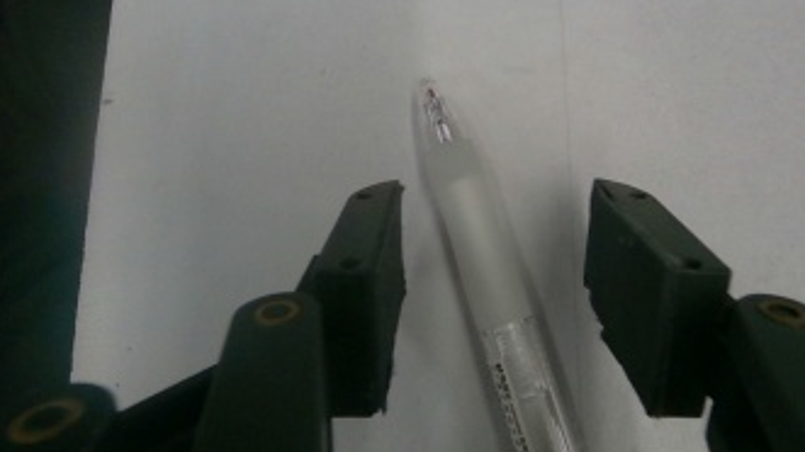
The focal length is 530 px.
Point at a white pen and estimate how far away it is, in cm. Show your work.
Position in the image: (538, 414)
Edges: (464, 296), (524, 277)
Size in pixels = √((524 - 464)² + (296 - 277)²) = 63 px
Physical size ≈ 1.3 cm
Depth = focal length × physical size / size in pixels = 530 × 1.3 / 63 = 10.9 cm
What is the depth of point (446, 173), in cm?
11.8
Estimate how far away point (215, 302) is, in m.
0.116
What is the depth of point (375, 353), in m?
0.071
